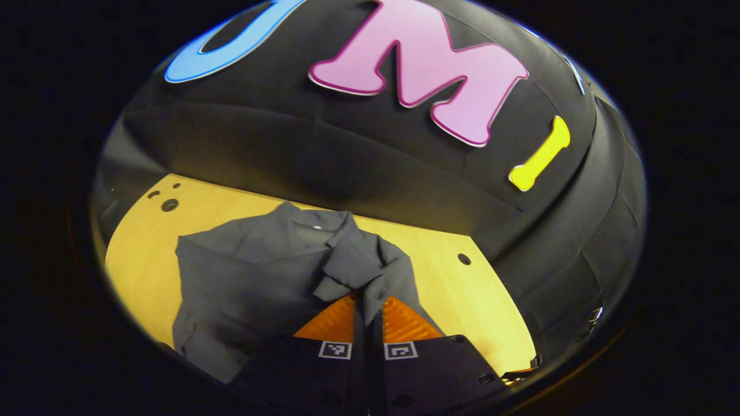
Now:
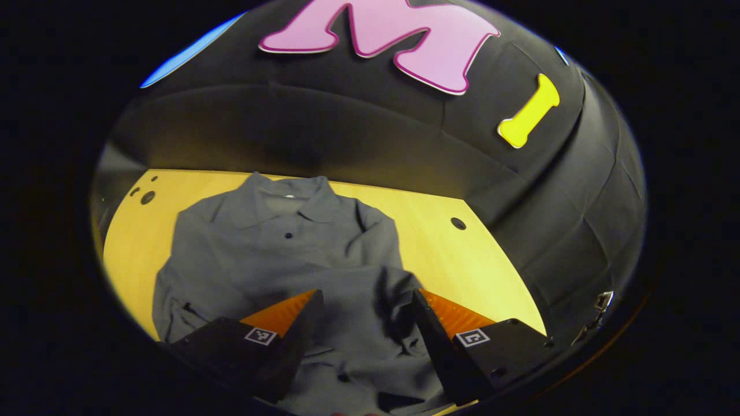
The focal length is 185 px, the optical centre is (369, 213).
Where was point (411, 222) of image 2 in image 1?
[423, 257]
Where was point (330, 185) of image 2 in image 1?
[354, 219]
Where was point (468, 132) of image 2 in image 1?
[482, 179]
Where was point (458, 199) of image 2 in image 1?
[466, 235]
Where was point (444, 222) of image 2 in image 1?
[452, 258]
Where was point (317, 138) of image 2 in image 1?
[350, 178]
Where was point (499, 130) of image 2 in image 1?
[510, 177]
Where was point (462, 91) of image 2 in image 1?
[484, 143]
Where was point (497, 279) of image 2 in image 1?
[495, 309]
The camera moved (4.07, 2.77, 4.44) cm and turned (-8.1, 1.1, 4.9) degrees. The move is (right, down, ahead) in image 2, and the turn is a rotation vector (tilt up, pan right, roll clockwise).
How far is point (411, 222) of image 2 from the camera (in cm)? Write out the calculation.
Match in image 1: (423, 257)
Lens distortion: too large to triangulate
Depth by eye ≈ 40.5 cm
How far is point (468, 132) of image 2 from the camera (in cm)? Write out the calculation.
Match in image 1: (482, 179)
Lens distortion: too large to triangulate
Depth by eye ≈ 31.8 cm
